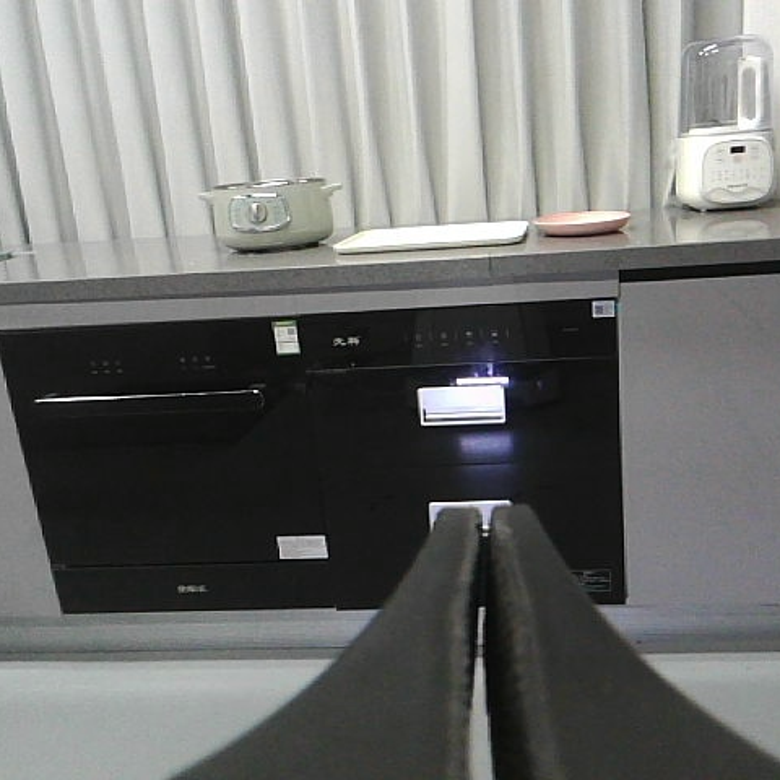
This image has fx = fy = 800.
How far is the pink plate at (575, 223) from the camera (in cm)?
163.5
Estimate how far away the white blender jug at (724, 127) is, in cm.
173.3
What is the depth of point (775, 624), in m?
1.618
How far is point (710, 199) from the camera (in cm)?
177.4
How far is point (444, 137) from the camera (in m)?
1.999
